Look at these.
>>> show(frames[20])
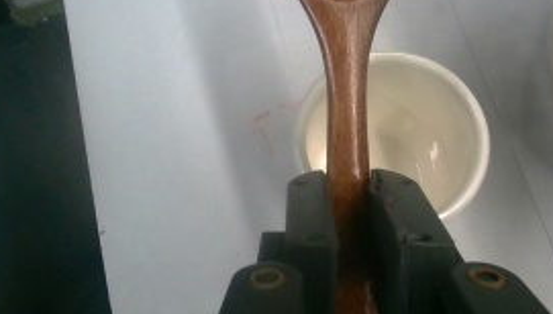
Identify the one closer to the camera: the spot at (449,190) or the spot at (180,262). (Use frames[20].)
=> spot at (449,190)
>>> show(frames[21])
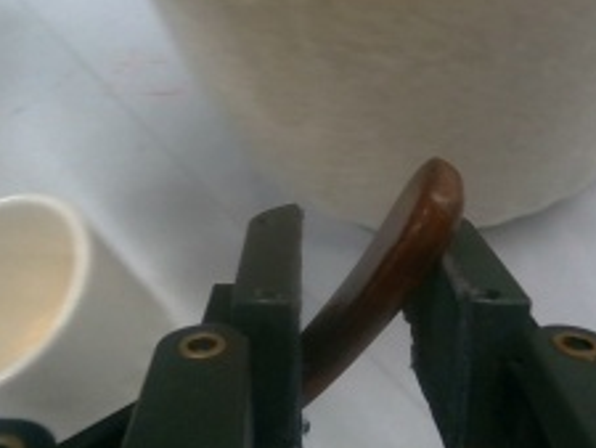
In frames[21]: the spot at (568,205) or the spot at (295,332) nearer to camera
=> spot at (295,332)
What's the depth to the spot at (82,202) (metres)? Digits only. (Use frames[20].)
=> 0.299
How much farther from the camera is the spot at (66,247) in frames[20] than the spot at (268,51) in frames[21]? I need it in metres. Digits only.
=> 0.159
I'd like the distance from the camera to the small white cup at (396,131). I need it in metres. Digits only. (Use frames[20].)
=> 0.191
